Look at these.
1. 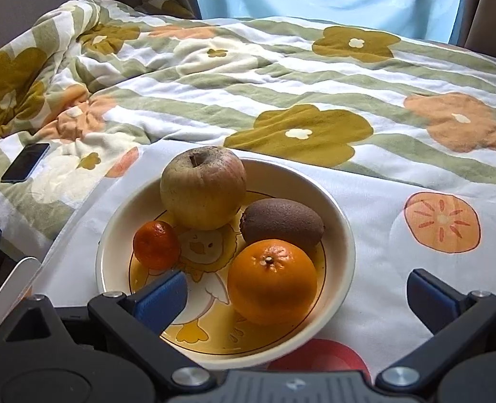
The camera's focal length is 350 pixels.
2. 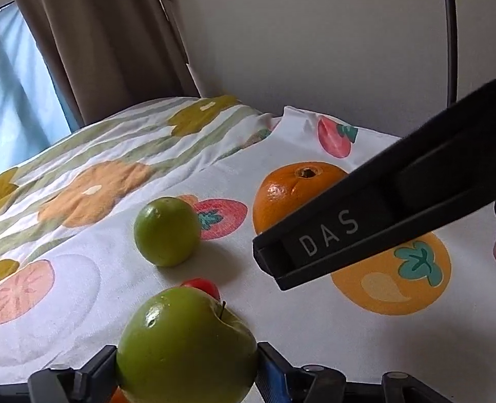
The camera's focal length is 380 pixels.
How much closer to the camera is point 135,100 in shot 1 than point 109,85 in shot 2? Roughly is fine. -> 20in
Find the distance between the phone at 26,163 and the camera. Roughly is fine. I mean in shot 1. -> ~28in
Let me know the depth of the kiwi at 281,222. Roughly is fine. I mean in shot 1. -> ~10in
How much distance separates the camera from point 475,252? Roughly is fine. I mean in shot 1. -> ~11in
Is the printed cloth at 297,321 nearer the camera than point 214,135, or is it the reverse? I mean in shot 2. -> The printed cloth at 297,321
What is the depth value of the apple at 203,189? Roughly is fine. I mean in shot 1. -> ~11in
